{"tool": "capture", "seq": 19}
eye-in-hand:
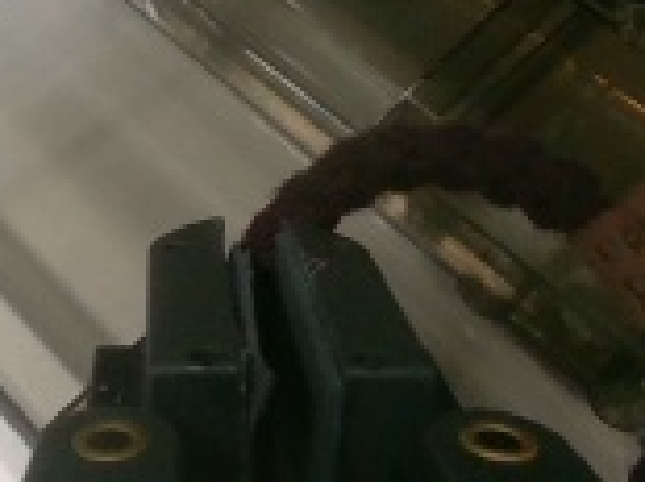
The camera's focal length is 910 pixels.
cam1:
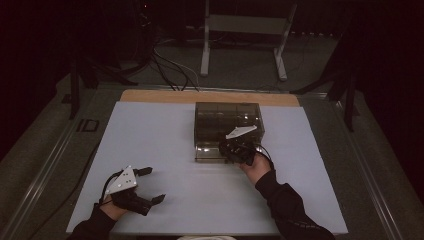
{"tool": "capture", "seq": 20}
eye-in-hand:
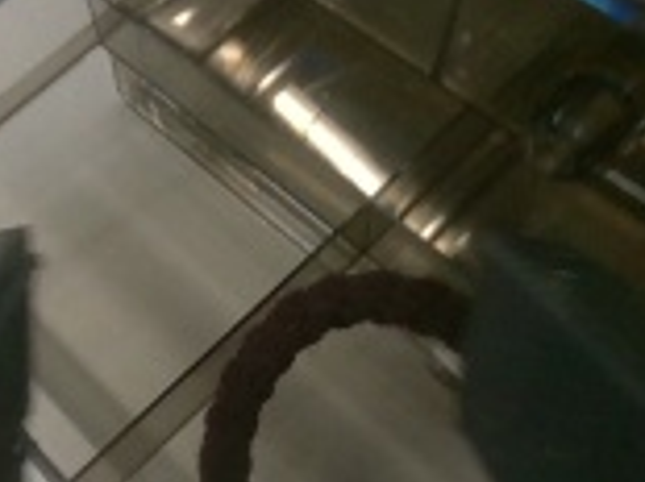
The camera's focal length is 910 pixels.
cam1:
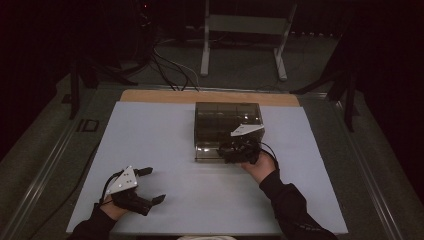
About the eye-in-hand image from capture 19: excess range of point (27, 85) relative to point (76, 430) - 4.5 in
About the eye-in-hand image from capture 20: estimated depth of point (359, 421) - 7.3 in
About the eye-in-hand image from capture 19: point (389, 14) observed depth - 7.6 in
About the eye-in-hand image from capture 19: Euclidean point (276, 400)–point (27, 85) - 4.8 in
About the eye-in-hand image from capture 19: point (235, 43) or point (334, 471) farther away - point (235, 43)
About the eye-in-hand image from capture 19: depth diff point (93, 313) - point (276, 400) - 2.9 in
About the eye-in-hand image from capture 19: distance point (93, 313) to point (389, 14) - 3.4 in
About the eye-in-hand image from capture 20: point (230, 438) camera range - 4.6 in
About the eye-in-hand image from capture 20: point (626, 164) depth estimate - 4.6 in
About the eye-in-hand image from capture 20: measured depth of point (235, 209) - 8.3 in
